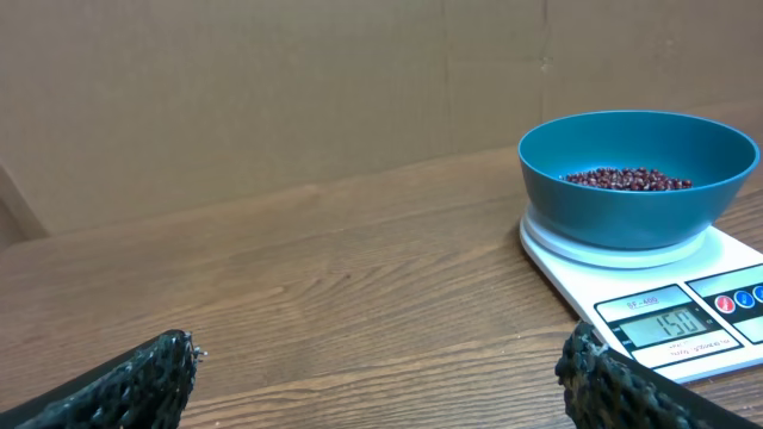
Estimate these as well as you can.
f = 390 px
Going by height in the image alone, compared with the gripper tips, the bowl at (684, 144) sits higher.
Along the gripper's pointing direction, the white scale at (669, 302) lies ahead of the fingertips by 150 millimeters.
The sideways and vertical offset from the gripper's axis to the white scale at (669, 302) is 206 millimeters right and 105 millimeters down.
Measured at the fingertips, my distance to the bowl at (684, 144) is 382 millimeters.
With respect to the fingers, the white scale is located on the right.
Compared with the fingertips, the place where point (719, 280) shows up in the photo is higher.
